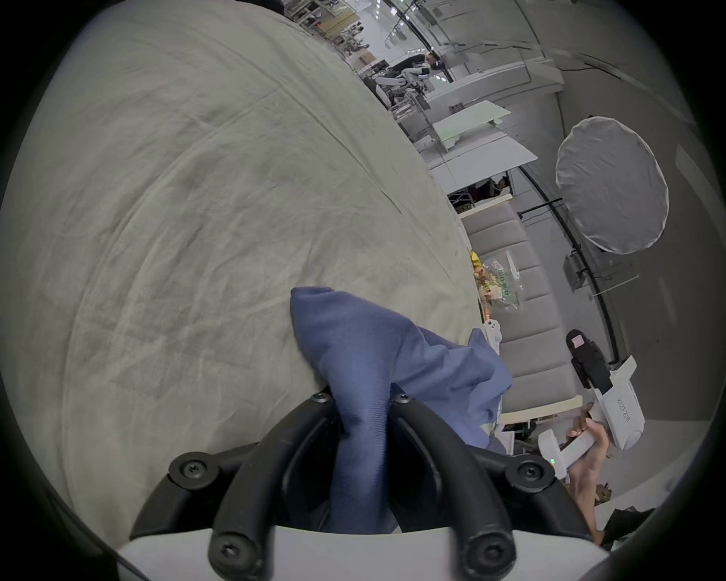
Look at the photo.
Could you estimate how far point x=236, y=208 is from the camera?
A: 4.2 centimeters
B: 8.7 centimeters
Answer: B
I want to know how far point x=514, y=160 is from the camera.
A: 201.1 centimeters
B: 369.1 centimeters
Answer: A
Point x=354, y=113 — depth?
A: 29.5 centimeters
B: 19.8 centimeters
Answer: A
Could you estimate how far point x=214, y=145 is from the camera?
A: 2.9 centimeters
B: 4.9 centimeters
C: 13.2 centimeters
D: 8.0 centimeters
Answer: D
